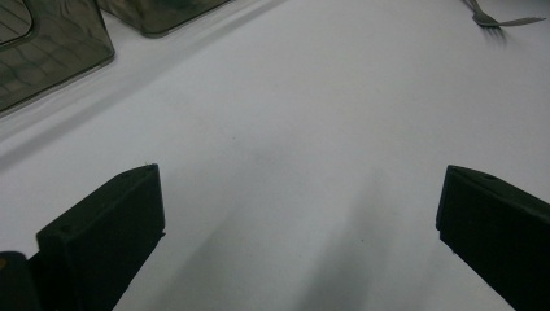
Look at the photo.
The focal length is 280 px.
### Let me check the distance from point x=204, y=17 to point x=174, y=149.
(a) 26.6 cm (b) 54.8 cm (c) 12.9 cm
c

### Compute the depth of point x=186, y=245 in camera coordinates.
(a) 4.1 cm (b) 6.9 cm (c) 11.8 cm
c

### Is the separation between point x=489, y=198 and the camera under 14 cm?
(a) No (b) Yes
b

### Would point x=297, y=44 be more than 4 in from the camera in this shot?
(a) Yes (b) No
a

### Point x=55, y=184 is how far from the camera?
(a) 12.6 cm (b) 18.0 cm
a

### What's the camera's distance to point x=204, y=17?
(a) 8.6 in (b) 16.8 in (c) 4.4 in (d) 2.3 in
a

